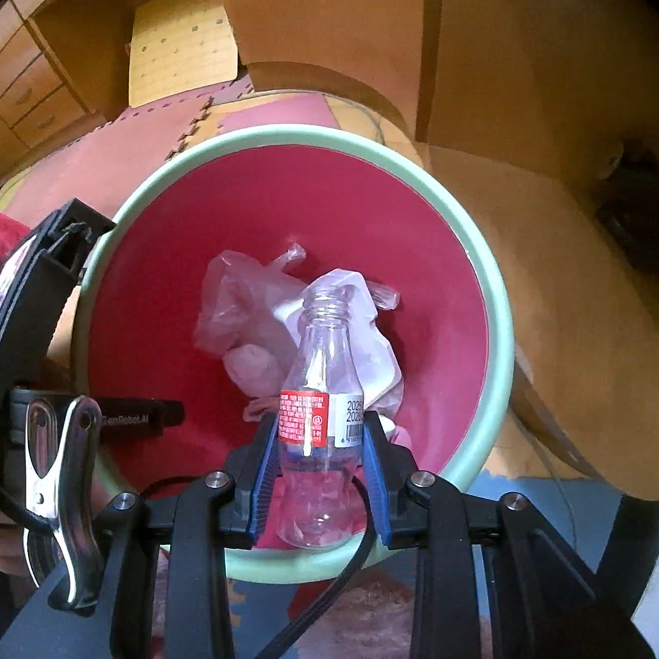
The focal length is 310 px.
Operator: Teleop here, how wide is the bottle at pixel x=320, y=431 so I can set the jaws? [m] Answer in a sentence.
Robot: The span of the bottle at pixel x=320, y=431 from edge to edge is 0.031 m.
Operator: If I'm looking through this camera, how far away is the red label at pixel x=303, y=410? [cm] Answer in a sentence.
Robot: In this image, the depth of the red label at pixel x=303, y=410 is roughly 11.0 cm.
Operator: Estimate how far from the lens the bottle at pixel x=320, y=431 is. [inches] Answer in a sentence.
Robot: Seen from the camera, the bottle at pixel x=320, y=431 lies at a depth of 4.3 in.
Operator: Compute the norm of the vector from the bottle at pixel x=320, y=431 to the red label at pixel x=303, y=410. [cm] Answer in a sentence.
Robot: The 3D distance between the bottle at pixel x=320, y=431 and the red label at pixel x=303, y=410 comes to 1.0 cm.
